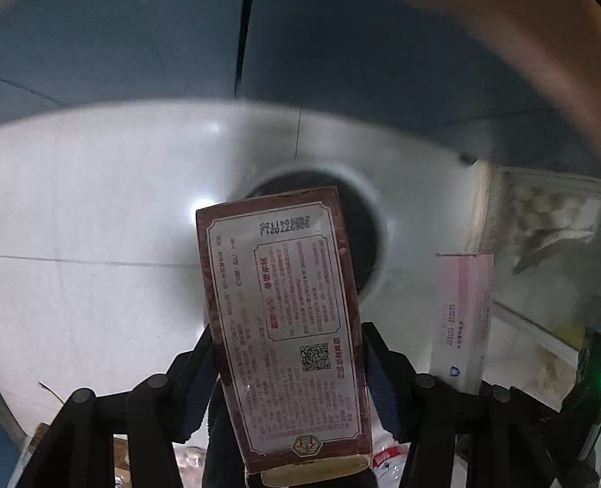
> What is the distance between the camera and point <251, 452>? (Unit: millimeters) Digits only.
85
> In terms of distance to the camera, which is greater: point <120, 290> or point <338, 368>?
point <120, 290>
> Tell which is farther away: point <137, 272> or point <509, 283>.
point <509, 283>
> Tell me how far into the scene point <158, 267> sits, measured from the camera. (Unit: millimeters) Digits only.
645
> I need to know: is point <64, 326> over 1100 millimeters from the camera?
No.
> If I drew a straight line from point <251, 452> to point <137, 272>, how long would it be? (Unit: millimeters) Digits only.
686
